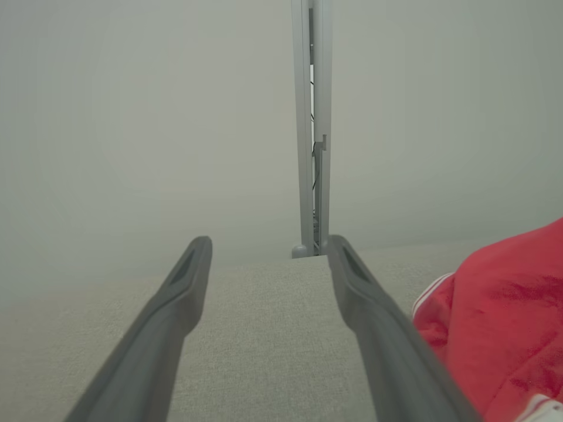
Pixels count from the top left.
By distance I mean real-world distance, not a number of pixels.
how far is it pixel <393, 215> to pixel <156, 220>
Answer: Around 57.5 cm, point to point.
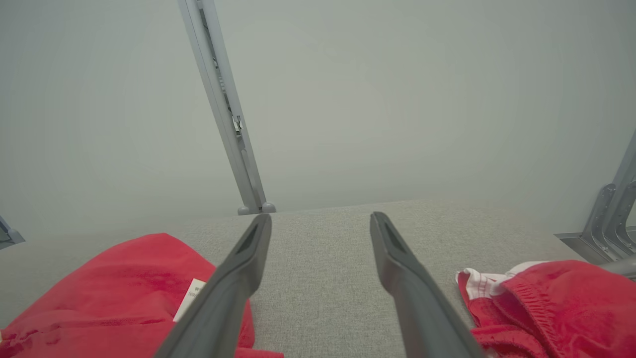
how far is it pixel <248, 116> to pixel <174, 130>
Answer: Around 21.0 cm, point to point.
